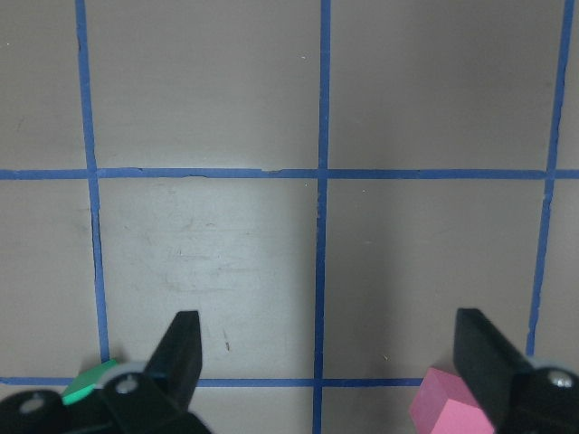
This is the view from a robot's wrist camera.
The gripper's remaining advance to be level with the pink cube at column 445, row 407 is 0.230 m.
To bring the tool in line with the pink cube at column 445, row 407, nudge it right.
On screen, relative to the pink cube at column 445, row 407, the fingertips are higher.
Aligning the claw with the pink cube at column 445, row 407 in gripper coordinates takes 0.132 m to the right and 0.204 m down.
